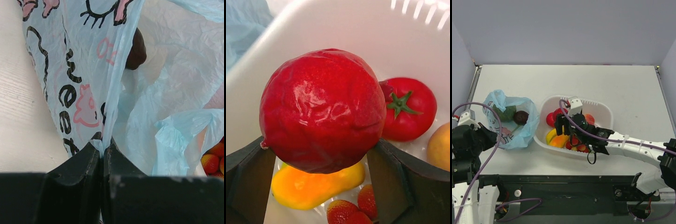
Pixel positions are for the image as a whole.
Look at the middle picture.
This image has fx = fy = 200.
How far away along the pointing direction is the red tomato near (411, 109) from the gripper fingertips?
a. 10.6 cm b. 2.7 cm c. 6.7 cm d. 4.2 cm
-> c. 6.7 cm
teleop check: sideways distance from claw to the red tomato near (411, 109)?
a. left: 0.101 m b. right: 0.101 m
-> b. right: 0.101 m
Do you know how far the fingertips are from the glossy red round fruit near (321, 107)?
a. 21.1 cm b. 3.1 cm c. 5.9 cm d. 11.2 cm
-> c. 5.9 cm
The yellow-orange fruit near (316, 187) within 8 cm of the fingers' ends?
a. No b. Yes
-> a. No
